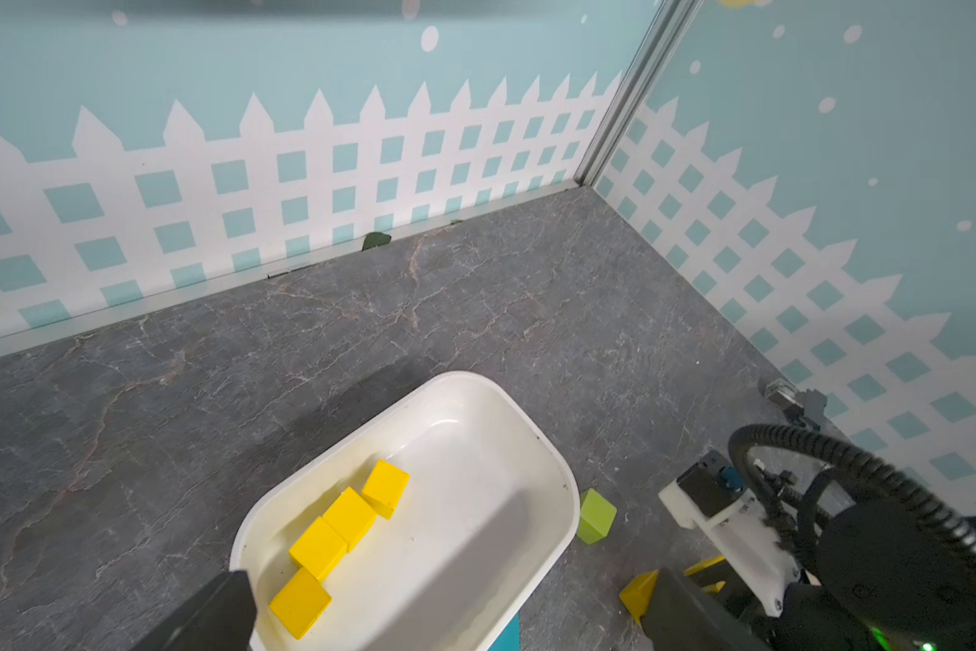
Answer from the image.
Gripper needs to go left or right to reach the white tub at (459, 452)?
right
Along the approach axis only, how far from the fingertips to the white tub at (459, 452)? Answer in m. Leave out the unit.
0.257
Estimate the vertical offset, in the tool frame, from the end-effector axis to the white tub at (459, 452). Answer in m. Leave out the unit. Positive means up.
-0.165
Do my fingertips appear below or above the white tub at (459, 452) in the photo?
below
